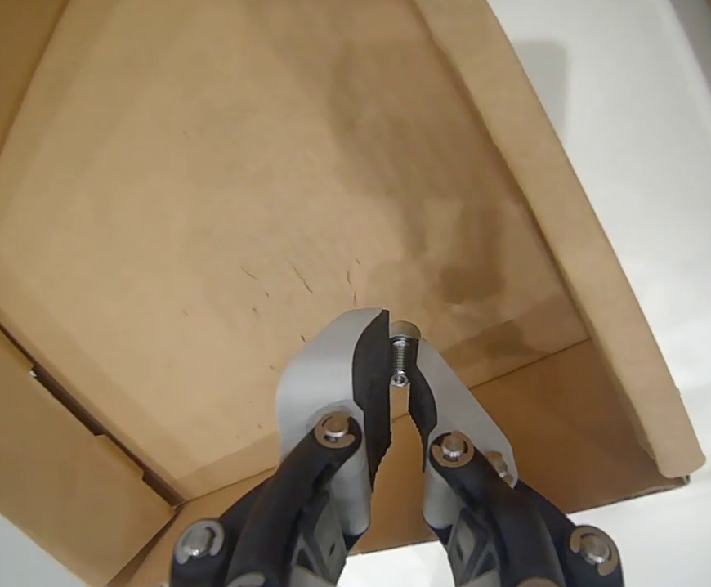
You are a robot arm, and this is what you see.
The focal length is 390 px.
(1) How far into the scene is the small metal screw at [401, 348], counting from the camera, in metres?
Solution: 0.127 m.
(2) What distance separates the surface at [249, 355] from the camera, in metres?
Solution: 0.189 m.
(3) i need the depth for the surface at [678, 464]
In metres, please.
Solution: 0.067 m.
